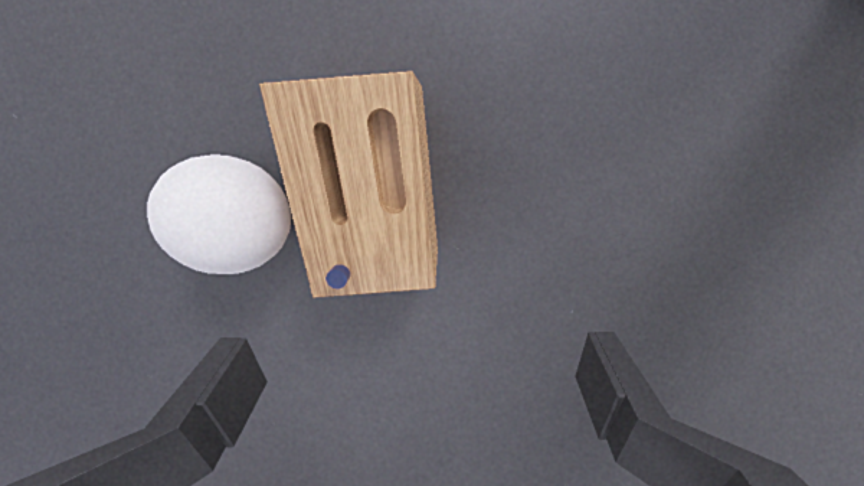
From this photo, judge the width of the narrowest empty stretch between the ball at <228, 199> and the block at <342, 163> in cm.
1.6
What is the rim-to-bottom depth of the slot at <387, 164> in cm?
1.0
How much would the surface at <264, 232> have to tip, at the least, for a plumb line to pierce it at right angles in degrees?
62
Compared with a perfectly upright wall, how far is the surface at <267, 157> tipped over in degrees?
90
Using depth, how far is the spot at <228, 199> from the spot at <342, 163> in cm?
5.5
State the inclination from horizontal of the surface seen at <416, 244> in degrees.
0
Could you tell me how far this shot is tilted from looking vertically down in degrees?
19
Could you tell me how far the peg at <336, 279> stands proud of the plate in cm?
0.6
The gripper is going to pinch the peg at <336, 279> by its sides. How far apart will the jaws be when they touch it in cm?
1.0
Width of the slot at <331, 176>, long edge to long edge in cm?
0.7
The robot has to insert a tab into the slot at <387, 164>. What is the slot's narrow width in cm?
1.2
